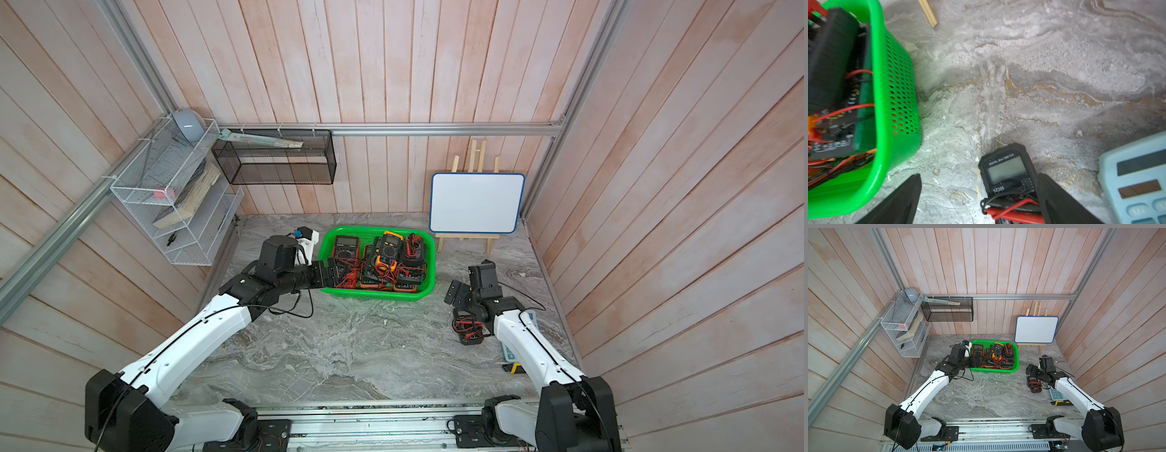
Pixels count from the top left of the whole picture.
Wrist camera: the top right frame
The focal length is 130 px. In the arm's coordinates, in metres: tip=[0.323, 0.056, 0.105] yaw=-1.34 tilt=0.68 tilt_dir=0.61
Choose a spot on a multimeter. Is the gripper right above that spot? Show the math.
Multimeter: pixel (1007, 172)
Where the gripper would land: (996, 161)
Error right in the image ≈ 0.014 m
Error up in the image ≈ -0.010 m
Image right, in the arm's axes = (cos(yaw), sin(yaw)) = (cos(-1.34), sin(-1.34)) = (0.229, -0.973)
Image up, in the arm's axes = (-sin(yaw), cos(yaw)) = (0.973, 0.229)
Move = error right · image right + error up · image up = 0.014 · (0.229, -0.973) + (-0.010) · (0.973, 0.229) = (-0.007, -0.016) m
Goal = tip + move = (0.323, 0.056) + (-0.007, -0.016) = (0.316, 0.040) m
Length of the move = √((-0.007)² + (-0.016)²) = 0.017 m
Lined up (within 0.02 m)? 0.017 < 0.02, so yes
